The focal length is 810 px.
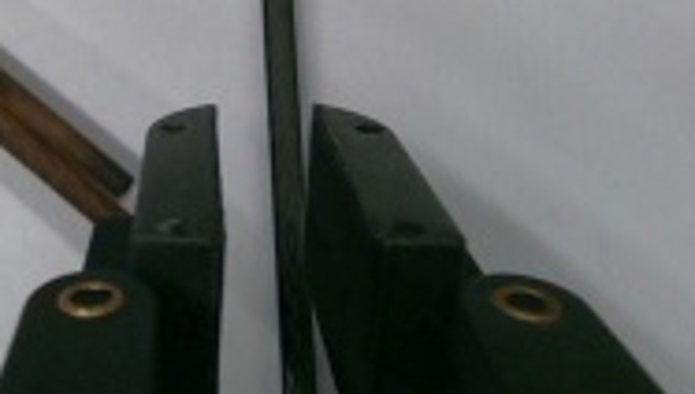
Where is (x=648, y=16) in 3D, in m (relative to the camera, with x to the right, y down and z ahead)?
(0.049, -0.030, 0.144)

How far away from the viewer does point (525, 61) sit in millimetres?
141

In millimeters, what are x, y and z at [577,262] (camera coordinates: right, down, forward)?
(34, 9, 133)

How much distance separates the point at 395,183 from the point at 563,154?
6.0cm

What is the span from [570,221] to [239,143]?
52 millimetres

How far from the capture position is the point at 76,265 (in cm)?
12.6

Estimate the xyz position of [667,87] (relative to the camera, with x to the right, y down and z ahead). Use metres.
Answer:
(0.050, -0.018, 0.141)

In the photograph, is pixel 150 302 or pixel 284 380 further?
pixel 284 380

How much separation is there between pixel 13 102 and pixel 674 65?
0.11m

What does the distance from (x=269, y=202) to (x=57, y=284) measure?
0.209 feet

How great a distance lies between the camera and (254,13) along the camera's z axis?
0.14 meters

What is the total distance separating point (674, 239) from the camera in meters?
0.14

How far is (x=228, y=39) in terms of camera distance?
137 mm

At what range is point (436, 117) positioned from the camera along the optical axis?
13.7 cm

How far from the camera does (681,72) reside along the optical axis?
142 millimetres

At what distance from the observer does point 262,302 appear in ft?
0.42

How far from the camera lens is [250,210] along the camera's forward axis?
0.13 metres

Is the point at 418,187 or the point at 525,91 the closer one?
the point at 418,187

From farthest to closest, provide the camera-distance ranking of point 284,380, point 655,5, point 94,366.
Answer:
point 655,5, point 284,380, point 94,366

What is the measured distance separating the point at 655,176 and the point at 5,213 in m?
0.10

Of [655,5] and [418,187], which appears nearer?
[418,187]

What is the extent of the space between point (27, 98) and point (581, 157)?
0.09 metres

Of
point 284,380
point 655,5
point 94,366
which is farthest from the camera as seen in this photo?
point 655,5
